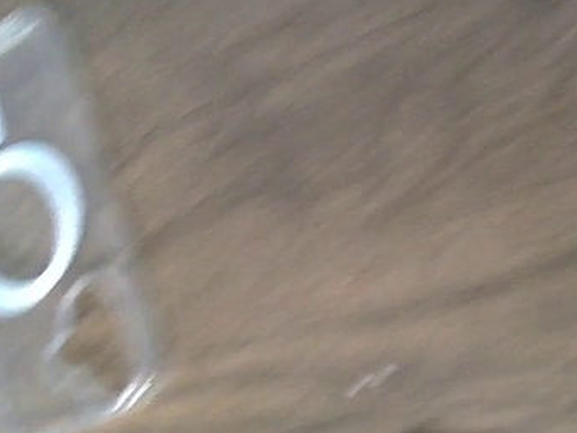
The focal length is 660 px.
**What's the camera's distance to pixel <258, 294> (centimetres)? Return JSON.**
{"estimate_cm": 21.2}

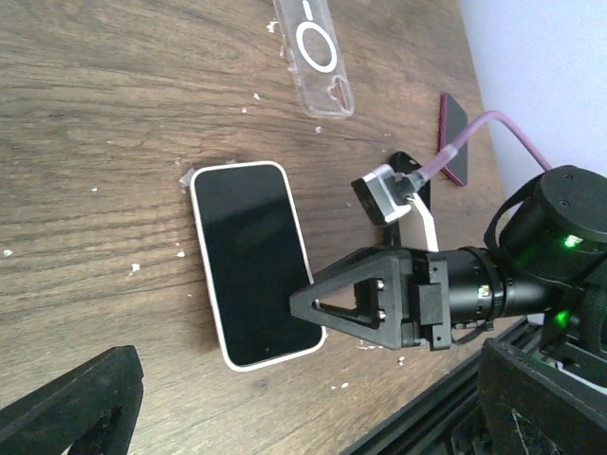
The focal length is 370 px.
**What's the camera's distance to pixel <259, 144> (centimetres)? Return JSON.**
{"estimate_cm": 33.5}

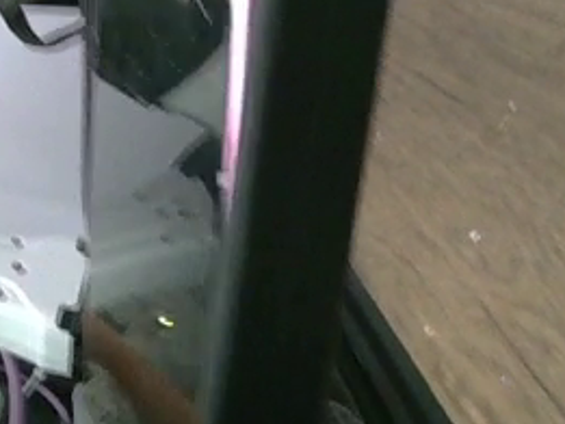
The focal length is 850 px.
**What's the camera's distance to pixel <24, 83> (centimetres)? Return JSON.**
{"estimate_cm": 71.8}

